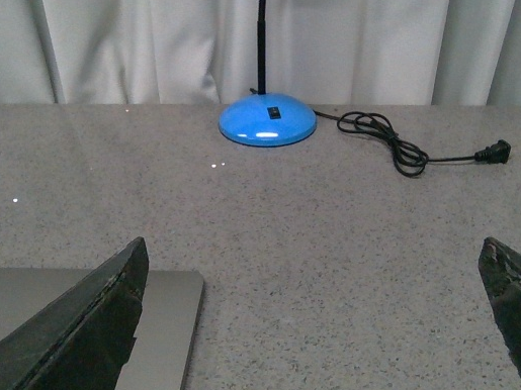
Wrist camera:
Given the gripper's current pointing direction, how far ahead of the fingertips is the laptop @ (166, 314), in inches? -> approximately 5.0 in
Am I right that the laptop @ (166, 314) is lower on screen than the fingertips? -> yes
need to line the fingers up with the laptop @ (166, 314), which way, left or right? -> left
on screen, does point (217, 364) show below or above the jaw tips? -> below
